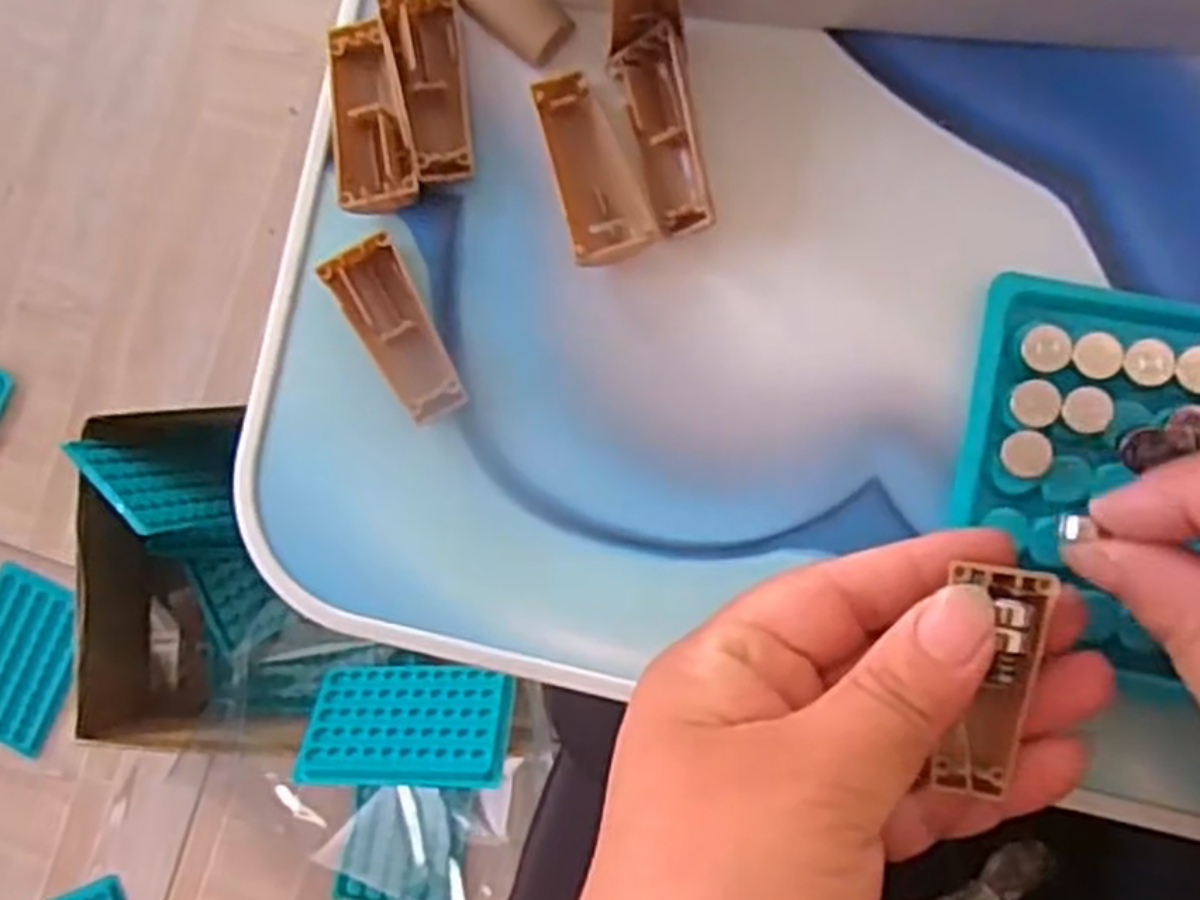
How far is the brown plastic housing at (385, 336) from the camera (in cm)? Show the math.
Endpoints: (348, 246), (444, 414)
Physical span ≈ 5.0 cm
Span in pixels = √((444 − 348)² + (414 − 246)²) = 193 px
Focal length ≈ 1070 px
Depth = focal length × physical span ÷ span in pixels = 1070 × 5.0 ÷ 193 = 27.7 cm
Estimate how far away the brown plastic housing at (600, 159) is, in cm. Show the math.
Endpoints: (570, 71), (620, 261)
Physical span ≈ 5.1 cm
Span in pixels = √((620 − 570)² + (261 − 71)²) = 196 px
Depth = focal length × physical span ÷ span in pixels = 1070 × 5.1 ÷ 196 = 27.8 cm
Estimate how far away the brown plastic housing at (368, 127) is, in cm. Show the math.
Endpoints: (350, 23), (381, 214)
Physical span ≈ 5.1 cm
Span in pixels = √((381 − 350)² + (214 − 23)²) = 193 px
Depth = focal length × physical span ÷ span in pixels = 1070 × 5.1 ÷ 193 = 28.3 cm
